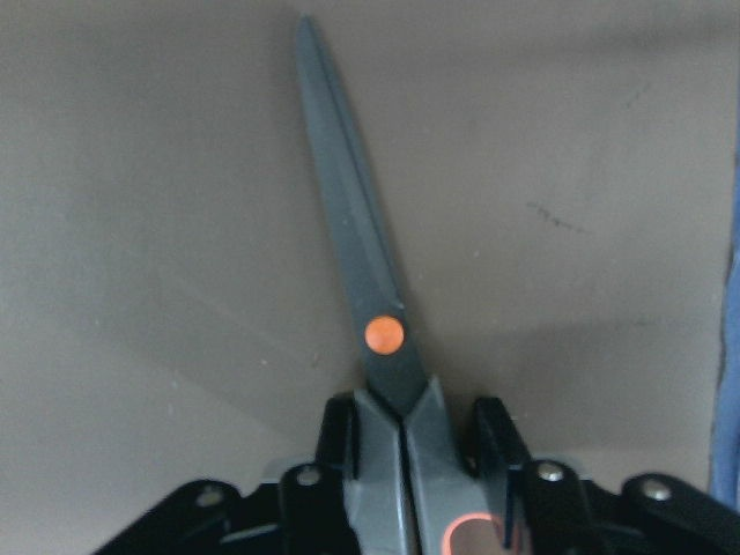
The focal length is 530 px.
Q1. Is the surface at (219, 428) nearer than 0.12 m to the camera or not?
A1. no

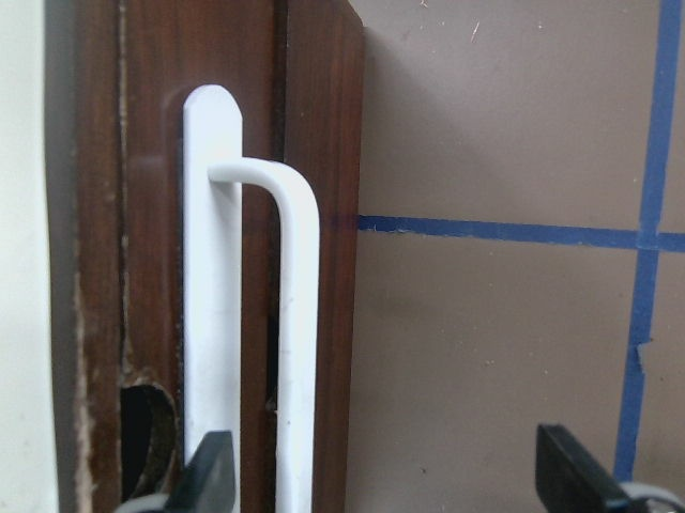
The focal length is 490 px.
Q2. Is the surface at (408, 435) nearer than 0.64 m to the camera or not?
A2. yes

